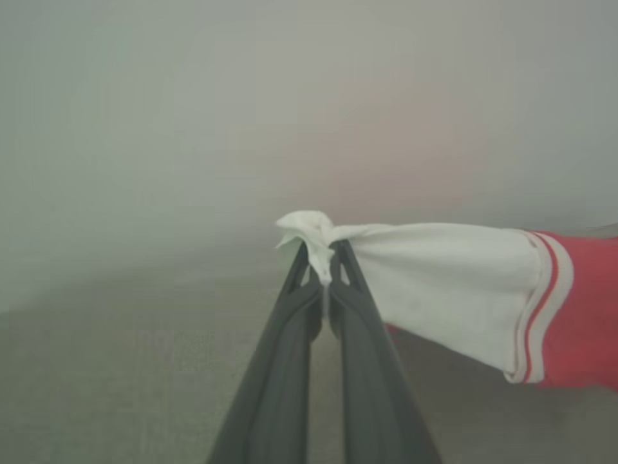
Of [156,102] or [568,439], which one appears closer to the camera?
[568,439]

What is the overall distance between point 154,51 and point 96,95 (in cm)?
9.1

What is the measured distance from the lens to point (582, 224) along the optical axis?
572mm

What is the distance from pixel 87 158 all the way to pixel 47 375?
0.279 metres

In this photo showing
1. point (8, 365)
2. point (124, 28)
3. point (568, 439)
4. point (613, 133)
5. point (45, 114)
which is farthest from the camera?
point (613, 133)

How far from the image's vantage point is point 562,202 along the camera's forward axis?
1.760 ft

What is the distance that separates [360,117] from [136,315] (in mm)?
351

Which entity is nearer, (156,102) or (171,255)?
(156,102)

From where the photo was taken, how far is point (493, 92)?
16.25 inches

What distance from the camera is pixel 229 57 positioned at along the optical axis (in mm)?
370

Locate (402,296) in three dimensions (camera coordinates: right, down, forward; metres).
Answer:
(0.038, 0.026, 0.125)

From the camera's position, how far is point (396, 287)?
12.4cm

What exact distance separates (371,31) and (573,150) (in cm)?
40.0

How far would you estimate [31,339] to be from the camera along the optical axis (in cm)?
30.2

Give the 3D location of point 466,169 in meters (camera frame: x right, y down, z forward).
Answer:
(0.253, -0.100, 0.479)

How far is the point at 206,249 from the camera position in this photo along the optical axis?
0.528 meters

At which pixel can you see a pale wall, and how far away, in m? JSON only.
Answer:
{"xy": [184, 97], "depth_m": 0.393}

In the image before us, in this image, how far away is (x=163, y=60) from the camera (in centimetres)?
36.8
